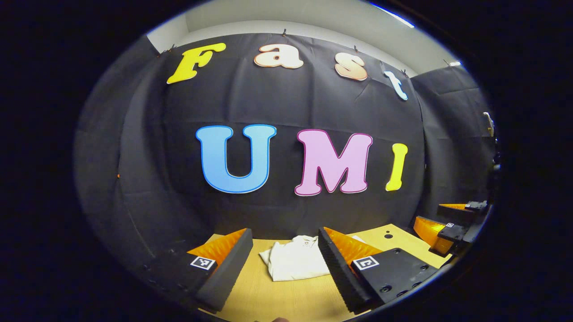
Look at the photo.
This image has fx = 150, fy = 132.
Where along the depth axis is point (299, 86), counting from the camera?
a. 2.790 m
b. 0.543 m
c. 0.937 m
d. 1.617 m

b

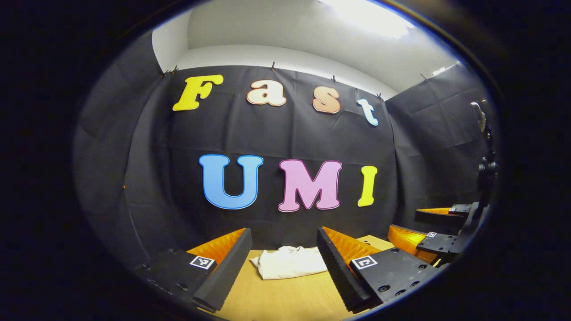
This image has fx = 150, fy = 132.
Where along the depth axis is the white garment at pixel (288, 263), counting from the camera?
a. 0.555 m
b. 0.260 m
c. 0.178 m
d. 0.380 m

a

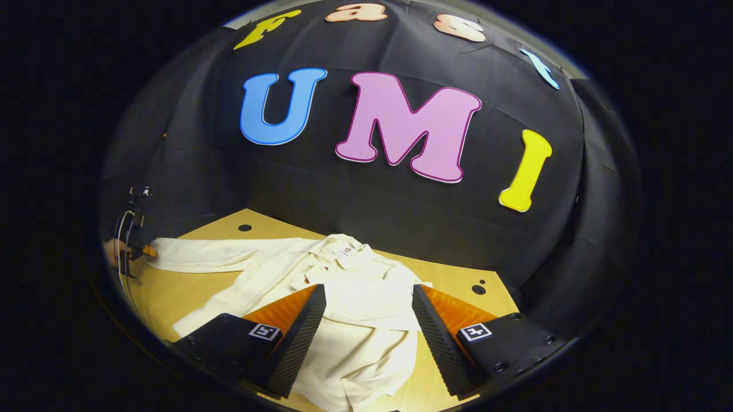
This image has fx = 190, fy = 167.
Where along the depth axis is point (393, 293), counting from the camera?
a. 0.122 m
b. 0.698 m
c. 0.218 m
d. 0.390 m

d

